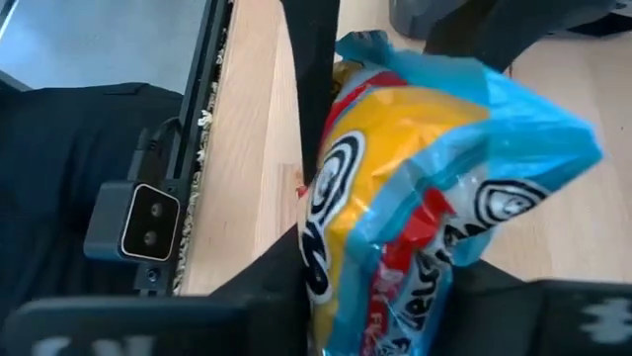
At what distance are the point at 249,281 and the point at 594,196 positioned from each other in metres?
0.237

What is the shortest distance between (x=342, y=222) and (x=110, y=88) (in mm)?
564

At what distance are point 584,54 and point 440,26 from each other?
0.633 feet

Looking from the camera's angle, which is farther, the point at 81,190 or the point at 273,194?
the point at 81,190

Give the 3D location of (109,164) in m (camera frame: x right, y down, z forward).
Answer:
(-0.270, -0.017, 0.418)

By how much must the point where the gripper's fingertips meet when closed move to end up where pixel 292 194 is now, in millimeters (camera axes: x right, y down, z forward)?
(-27, -7, 123)

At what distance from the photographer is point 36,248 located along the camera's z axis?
0.386 m

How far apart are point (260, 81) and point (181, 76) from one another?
45.28 inches

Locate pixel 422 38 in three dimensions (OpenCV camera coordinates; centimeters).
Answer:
(8.6, -11.2, 25.6)

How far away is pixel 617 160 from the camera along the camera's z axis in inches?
8.20

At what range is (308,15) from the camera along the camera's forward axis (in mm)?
88

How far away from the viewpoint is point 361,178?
63 mm

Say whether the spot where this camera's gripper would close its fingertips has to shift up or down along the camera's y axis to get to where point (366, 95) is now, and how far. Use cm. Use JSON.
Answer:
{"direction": "up", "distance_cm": 3.8}

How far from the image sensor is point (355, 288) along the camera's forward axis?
6.5 cm

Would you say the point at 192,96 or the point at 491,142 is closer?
the point at 491,142

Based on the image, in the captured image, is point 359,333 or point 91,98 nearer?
point 359,333

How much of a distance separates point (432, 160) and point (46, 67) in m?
1.873

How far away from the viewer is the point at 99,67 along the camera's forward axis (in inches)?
53.34

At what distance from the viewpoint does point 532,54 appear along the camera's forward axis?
0.243 meters

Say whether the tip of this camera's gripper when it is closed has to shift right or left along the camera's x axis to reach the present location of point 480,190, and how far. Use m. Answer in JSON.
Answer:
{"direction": "right", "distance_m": 0.019}

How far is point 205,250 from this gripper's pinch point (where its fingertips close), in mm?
151

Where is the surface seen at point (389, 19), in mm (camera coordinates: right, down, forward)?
(62, -132, 268)

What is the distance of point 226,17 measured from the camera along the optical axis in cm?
30.7

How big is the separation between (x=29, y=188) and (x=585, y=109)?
1.921ft

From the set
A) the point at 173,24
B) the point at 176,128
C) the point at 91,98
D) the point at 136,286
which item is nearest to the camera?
the point at 136,286

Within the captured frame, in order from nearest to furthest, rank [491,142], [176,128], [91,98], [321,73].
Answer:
[491,142] < [321,73] < [176,128] < [91,98]

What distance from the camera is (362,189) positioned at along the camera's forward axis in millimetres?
62
